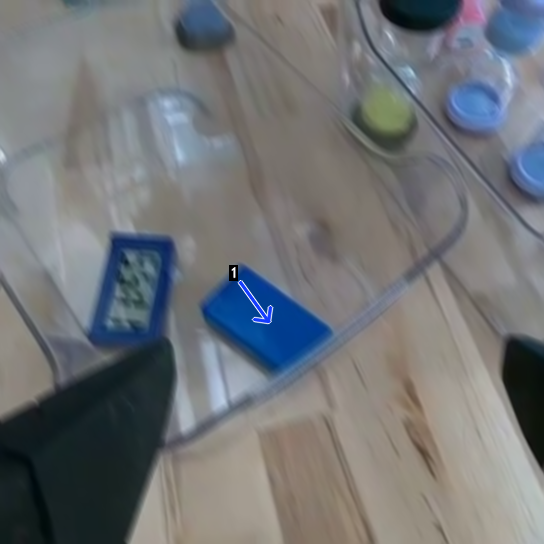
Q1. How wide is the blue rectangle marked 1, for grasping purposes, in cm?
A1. 3.7

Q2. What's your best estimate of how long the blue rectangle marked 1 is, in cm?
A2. 5.7

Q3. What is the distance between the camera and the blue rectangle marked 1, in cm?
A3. 25.5

